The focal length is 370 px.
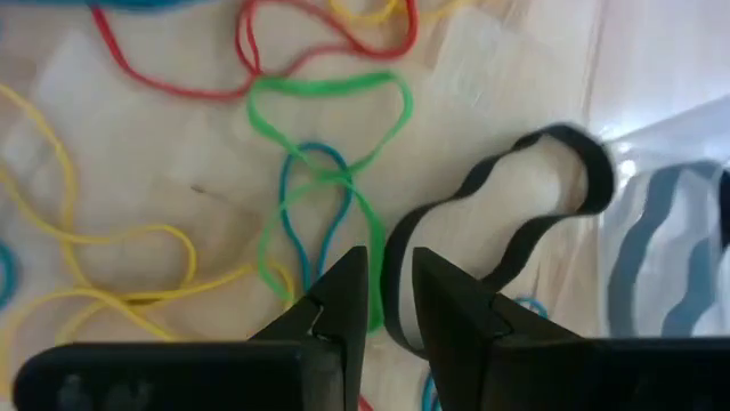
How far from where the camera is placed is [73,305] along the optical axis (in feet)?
0.383

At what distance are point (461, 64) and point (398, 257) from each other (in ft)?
0.335

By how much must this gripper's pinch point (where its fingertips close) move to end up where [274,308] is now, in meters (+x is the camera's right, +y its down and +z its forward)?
(-0.044, 0.021, 0.030)

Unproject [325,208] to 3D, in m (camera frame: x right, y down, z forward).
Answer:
(-0.015, 0.002, 0.151)

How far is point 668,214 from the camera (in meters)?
0.223

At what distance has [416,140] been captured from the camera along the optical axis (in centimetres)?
17.1

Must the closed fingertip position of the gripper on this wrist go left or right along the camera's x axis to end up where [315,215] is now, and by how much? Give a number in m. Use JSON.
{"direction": "left", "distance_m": 0.030}

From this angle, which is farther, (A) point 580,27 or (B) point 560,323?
(A) point 580,27

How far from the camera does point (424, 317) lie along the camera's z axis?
9.5cm

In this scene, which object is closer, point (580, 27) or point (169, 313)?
point (169, 313)

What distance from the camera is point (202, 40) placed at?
0.140 m

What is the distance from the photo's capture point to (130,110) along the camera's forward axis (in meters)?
0.129

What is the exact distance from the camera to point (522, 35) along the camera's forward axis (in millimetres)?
203

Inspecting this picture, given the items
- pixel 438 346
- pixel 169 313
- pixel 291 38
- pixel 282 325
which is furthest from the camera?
pixel 291 38

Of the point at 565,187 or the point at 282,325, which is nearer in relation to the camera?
the point at 282,325

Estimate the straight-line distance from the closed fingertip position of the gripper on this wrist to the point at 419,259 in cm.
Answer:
1.0

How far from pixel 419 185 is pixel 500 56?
0.088 m

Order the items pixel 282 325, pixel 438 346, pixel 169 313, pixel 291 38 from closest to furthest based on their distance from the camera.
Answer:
pixel 282 325
pixel 438 346
pixel 169 313
pixel 291 38

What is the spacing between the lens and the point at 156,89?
0.435 feet

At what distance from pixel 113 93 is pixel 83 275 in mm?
62

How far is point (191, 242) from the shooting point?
13.1 cm

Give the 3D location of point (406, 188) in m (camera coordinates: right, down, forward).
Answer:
(0.019, -0.006, 0.166)

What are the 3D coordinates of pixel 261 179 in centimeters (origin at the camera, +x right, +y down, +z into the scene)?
(-3.9, -0.9, 14.3)

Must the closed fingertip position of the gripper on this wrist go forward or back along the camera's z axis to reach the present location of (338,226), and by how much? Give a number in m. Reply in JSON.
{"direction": "forward", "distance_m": 0.043}

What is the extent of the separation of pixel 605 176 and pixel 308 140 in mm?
168

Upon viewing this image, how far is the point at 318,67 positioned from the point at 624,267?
0.190 metres

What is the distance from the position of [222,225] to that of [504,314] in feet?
0.340
